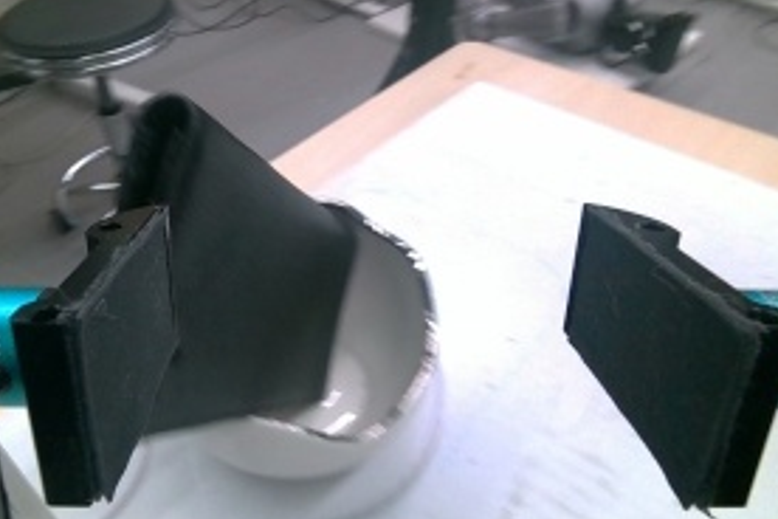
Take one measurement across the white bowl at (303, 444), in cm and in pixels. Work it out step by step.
Physical size ≈ 12.6 cm
Edges: (277, 478), (407, 247)
Apparent size = √((407 - 277)² + (478 - 247)²) = 265 px
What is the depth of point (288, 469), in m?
0.268
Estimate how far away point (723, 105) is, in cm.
171.9
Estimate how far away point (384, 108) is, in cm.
61.1
